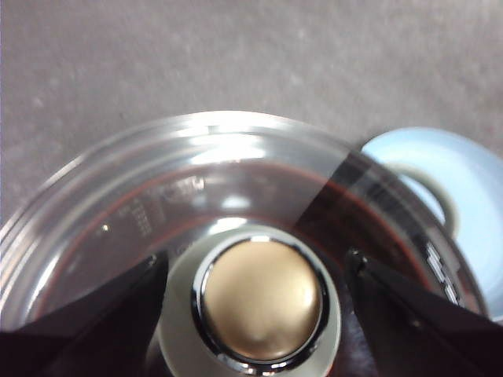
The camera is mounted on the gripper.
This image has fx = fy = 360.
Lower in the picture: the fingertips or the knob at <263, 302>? the knob at <263, 302>
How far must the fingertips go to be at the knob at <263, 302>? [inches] 0.6 inches
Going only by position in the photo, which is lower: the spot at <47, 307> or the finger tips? the spot at <47, 307>
